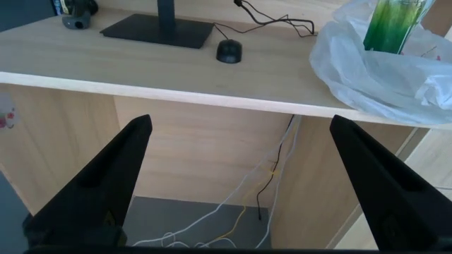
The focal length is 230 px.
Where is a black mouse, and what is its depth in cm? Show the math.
Pixel: (228, 50)
Endpoints: (217, 51), (241, 51)
Size in the image = 241 - 217 = 24 px
True size ≈ 4.6 cm
Distance = focal length × true size / size in the image = 230 × 4.6 / 24 = 44.1 cm
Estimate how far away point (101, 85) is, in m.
0.338
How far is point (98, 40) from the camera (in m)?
0.442
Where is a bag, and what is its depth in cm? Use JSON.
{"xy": [393, 85], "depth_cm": 28.5}
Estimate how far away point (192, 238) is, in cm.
105.7
